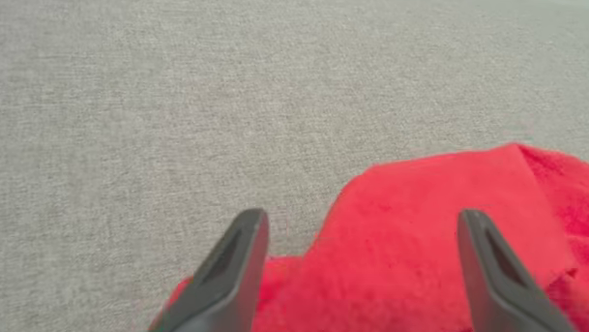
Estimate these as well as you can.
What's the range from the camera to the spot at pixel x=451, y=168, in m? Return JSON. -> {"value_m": 0.175}
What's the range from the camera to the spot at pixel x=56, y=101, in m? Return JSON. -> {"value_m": 0.228}
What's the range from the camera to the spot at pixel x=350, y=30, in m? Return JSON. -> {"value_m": 0.336}
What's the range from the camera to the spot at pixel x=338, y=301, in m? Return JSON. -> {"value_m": 0.128}
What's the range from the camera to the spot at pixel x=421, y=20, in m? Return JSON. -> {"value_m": 0.378}
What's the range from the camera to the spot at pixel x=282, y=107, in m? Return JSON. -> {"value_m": 0.258}
